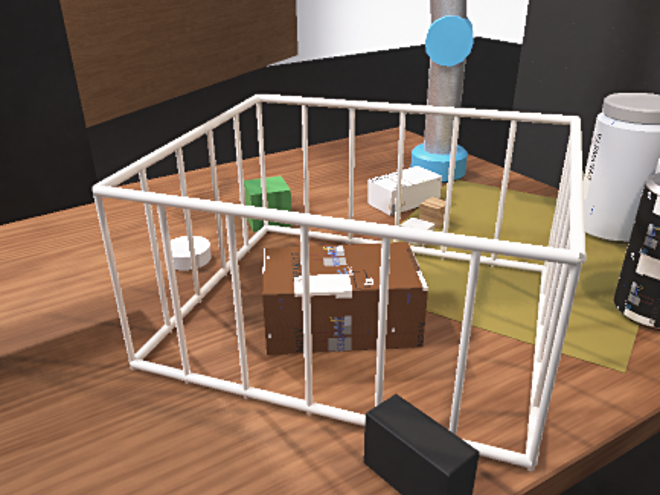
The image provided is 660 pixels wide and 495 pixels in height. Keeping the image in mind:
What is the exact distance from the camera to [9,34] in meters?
0.458

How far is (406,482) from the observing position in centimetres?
36.0

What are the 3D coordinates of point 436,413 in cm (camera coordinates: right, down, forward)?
(7.6, 12.0, 43.2)

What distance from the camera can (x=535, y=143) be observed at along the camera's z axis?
1.182 meters

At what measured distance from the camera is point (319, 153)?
3.080 ft

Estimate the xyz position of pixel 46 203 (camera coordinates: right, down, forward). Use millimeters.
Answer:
(-251, -39, 521)

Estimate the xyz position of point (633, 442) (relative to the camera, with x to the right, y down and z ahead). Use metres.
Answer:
(0.217, 0.140, 0.436)

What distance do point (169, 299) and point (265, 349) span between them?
0.415 feet

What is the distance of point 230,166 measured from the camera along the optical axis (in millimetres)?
889

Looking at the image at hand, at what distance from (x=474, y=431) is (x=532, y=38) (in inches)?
36.07

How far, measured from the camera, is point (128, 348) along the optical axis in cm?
46.3

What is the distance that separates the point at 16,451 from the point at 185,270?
256 mm

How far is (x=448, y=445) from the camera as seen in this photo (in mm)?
346

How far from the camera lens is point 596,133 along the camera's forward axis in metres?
0.640

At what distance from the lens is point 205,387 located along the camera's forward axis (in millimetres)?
456
